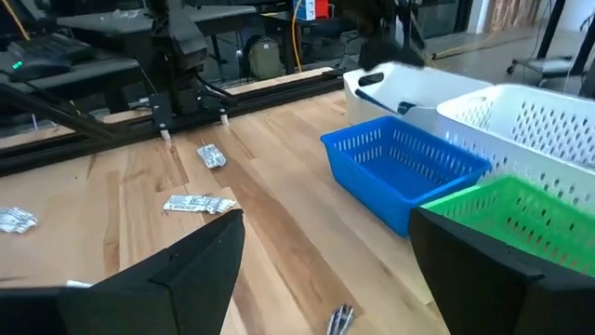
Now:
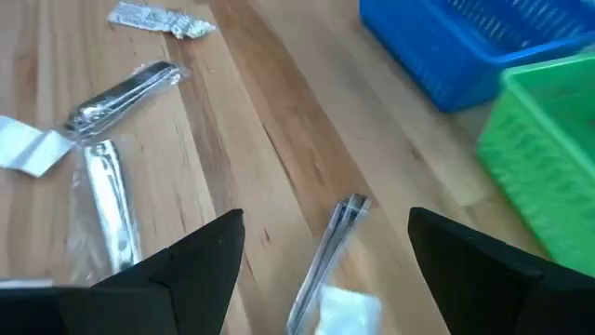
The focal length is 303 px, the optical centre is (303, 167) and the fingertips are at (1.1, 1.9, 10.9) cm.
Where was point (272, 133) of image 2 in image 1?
[282, 270]
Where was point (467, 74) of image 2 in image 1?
[402, 212]
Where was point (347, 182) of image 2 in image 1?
[338, 298]
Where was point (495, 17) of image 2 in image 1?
[424, 164]
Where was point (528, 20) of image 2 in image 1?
[442, 165]
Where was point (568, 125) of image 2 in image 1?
[487, 230]
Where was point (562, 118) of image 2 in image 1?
[481, 226]
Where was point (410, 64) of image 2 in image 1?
[370, 206]
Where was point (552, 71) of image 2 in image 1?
[459, 198]
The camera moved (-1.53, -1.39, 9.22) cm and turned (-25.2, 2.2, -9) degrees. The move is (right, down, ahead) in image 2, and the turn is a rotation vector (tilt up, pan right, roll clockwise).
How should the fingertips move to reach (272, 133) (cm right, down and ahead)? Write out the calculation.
Same point in image 1: (282, 270)
Lens distortion: small
With the camera's turn undone = (282, 270) rotated by (25.2, -2.2, 9) degrees = (266, 128)
Shift in x = 266 - 272 = -6 px, too small to triangulate
Depth by eye: about 19.5 cm
Right of the camera = (x - centre x) * depth / focal length = (272 - 303) * 19.5 / 303 = -2.0 cm
Down from the camera = (y - centre y) * depth / focal length = (133 - 167) * 19.5 / 303 = -2.2 cm
From the fingertips = (right, down, depth) - fingertips = (-2.0, -2.2, 19.5) - (1.1, 1.9, 10.9) = (-3.1, -4.1, 8.6) cm
Between the fingers? no
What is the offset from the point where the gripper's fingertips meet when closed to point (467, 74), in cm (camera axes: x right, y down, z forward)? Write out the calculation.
Same point in image 1: (402, 212)
Lens distortion: small
With the camera's turn undone = (402, 212) rotated by (25.2, -2.2, 9) degrees = (394, 91)
Shift in x = 394 - 467 = -73 px
Pixels from centre = 394 - 303 = 91 px
Depth = (focal length * move right - pixels from centre * move ahead) / shift = (303 * (-1.53) - 91 * 9.22) / (-73) = (-463.59 - 839.02) / (-73) = -1302.61 / (-73) = 17.8 cm
Right of the camera = (x - centre x) * depth / focal length = (467 - 303) * 17.8 / 303 = 9.6 cm
Down from the camera = (y - centre y) * depth / focal length = (74 - 167) * 17.8 / 303 = -5.5 cm
From the fingertips = (right, down, depth) - fingertips = (9.6, -5.5, 17.8) - (1.1, 1.9, 10.9) = (8.5, -7.4, 6.9) cm
Between the fingers? no
